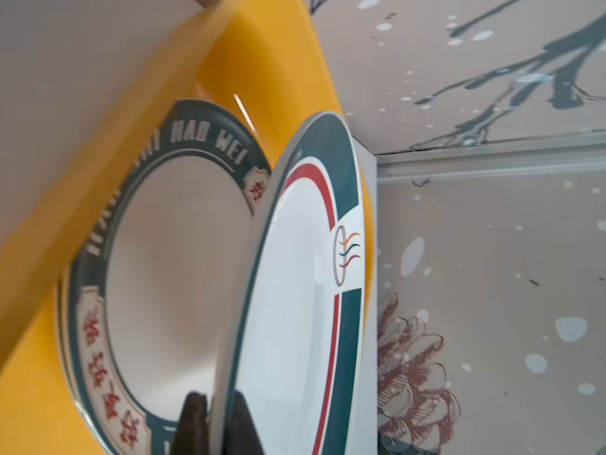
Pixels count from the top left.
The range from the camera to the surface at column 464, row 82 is 44.7cm.
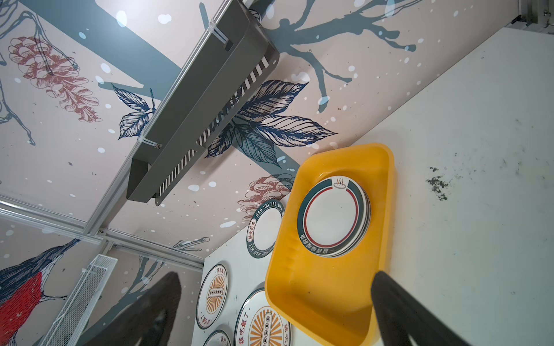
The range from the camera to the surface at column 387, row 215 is 32.4cm.
